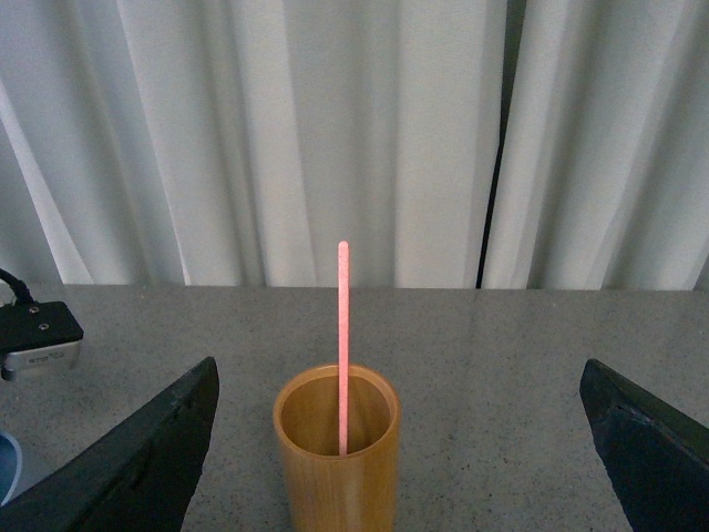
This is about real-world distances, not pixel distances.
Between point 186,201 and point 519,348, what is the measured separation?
0.462m

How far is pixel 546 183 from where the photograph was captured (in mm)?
586

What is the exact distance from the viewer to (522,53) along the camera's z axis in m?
0.495

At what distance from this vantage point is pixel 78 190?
1.907 feet

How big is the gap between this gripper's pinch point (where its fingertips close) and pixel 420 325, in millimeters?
478

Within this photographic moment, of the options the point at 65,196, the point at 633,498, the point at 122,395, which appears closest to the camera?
the point at 633,498

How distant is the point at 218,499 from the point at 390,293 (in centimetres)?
35.6

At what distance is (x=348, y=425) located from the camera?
1.053 ft

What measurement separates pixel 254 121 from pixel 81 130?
22.3 cm

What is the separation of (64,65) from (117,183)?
0.526ft

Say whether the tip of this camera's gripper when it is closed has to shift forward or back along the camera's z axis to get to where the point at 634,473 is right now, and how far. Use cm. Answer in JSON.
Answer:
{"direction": "back", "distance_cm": 1.7}

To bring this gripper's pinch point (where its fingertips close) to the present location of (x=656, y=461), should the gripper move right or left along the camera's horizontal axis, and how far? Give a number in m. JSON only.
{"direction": "right", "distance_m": 0.046}

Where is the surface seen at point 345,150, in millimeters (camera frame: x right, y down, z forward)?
(-13, -153, 555)

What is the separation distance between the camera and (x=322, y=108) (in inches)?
20.36

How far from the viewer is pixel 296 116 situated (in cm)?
51.2

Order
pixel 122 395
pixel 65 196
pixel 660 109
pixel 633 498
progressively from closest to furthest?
pixel 633 498
pixel 122 395
pixel 660 109
pixel 65 196

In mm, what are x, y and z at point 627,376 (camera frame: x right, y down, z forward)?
(303, 116, 487)

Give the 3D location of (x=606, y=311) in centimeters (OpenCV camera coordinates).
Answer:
(34.0, 5.4, 59.4)

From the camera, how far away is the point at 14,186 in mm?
607

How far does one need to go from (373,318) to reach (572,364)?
243mm

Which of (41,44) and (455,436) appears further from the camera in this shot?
(41,44)

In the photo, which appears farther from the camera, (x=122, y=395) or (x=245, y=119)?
(x=245, y=119)

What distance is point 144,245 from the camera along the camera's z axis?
27.26 inches

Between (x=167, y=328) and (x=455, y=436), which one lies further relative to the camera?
(x=167, y=328)

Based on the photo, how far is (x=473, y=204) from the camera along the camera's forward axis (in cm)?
57.7

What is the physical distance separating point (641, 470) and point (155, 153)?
58.4 centimetres

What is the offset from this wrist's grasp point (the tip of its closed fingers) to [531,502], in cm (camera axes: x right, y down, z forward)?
(13.6, 16.6, 25.7)
